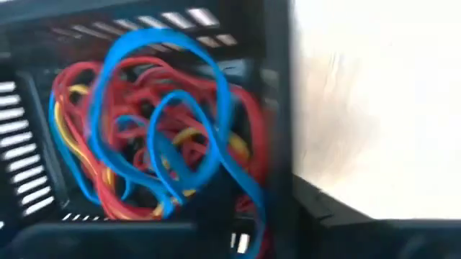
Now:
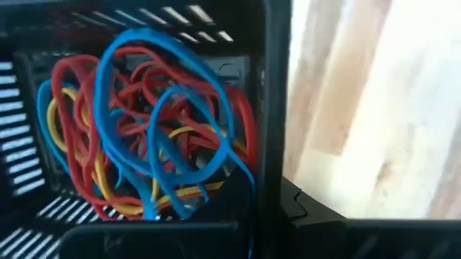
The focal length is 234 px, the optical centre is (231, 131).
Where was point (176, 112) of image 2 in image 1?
moved
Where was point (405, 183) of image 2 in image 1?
out of view
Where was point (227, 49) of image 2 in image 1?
moved
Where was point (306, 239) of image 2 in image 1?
on the gripper
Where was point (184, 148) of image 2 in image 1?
moved
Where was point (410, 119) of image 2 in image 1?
out of view
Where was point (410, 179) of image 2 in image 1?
out of view
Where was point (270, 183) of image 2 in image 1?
on the gripper
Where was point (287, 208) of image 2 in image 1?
on the gripper
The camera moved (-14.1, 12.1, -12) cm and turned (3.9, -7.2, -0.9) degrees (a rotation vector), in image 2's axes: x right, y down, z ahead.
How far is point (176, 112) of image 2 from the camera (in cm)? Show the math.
Same point in image 1: it moved, so can't triangulate
Depth by eye: about 14.7 cm
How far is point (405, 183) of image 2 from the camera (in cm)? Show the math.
Same point in image 1: out of view, so can't triangulate
Depth by eye: about 25.8 cm
